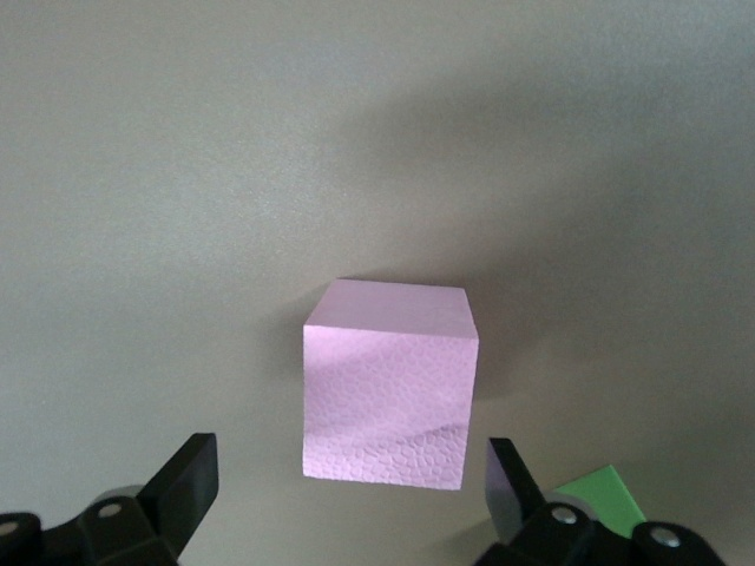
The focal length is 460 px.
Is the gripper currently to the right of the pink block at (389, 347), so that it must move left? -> nope
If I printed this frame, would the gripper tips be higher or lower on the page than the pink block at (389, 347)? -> lower
